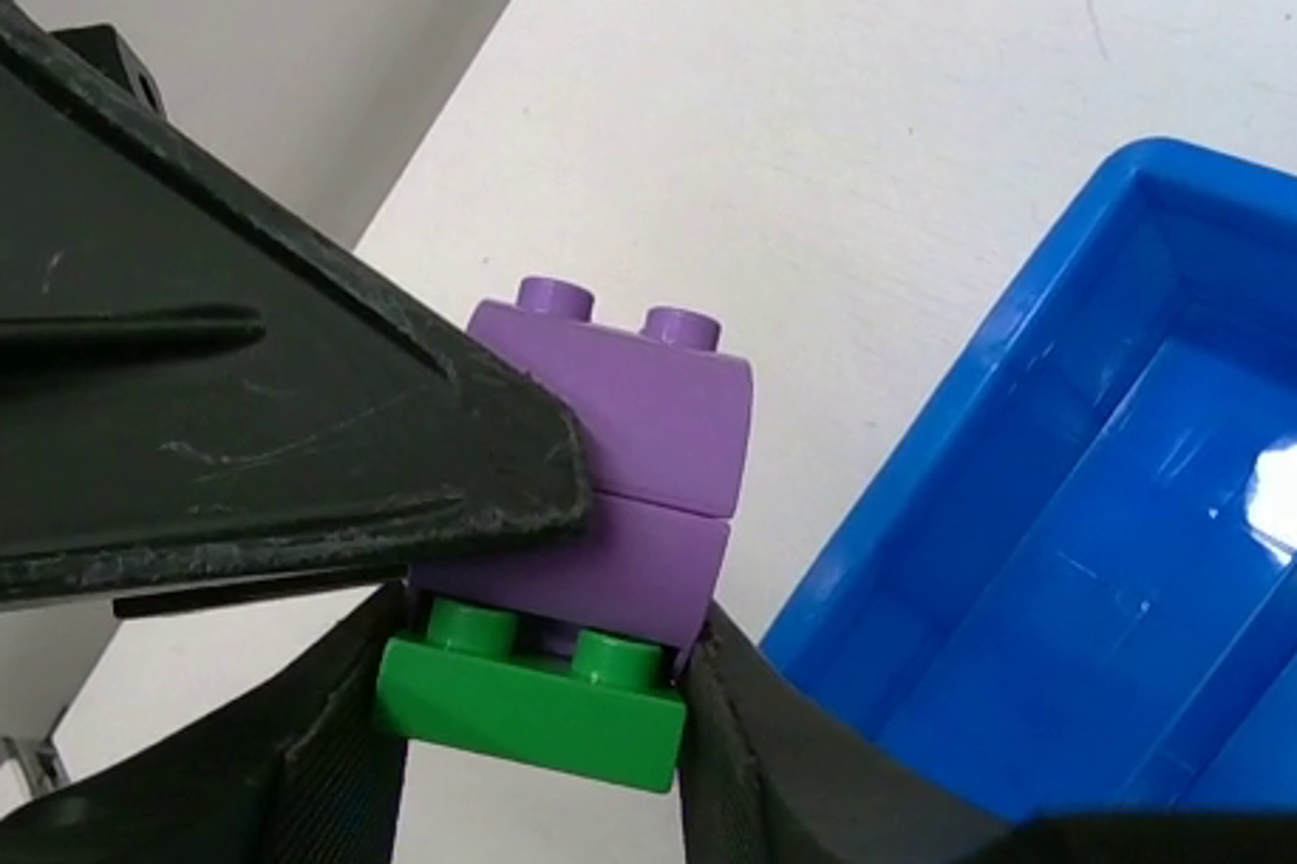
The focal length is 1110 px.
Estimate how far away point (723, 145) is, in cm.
49.3
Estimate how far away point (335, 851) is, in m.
0.10
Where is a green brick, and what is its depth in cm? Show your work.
Position in the image: (596, 720)
Edge pixels: (382, 658), (684, 725)
Apparent size = sqrt((684 - 382)^2 + (725 - 658)^2) = 309 px
Physical size: about 3.2 cm
Depth = focal length * physical size / apparent size = 1110 * 3.2 / 309 = 11.5 cm
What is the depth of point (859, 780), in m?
0.09
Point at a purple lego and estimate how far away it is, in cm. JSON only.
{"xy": [658, 400], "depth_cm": 11.6}
